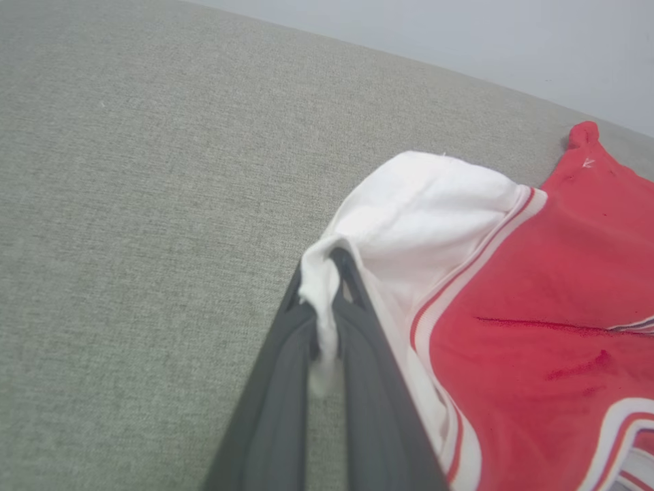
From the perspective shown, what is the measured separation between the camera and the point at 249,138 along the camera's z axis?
229 millimetres

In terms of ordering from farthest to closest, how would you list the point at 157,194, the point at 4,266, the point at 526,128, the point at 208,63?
1. the point at 526,128
2. the point at 208,63
3. the point at 157,194
4. the point at 4,266

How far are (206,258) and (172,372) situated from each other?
0.055 m

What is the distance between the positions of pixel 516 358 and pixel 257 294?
0.144m

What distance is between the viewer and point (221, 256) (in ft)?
0.570

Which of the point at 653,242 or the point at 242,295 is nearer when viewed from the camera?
the point at 242,295

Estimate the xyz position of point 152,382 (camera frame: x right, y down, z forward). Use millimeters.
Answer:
(-72, 56, 140)

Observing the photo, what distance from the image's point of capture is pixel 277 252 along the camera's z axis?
18.2 cm

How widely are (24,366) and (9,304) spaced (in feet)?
0.097

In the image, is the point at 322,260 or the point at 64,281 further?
the point at 64,281

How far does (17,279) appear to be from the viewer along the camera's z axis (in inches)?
5.85

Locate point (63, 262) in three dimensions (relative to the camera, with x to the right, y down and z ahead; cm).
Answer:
(-12.3, 0.8, 15.6)

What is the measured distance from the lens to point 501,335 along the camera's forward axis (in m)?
0.186

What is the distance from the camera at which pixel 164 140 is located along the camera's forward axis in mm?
212

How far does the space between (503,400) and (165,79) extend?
30.8 centimetres

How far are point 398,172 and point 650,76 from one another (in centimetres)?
78.4

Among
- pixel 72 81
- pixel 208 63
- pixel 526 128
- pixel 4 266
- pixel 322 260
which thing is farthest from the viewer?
pixel 526 128

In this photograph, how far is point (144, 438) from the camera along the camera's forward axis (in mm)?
130

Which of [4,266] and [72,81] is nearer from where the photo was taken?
[4,266]

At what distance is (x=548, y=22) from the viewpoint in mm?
513

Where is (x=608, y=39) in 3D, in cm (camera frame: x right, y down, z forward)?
(48.3, -35.5, 52.3)

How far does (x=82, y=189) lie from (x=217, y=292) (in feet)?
0.315

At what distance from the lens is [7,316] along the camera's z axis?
140 millimetres
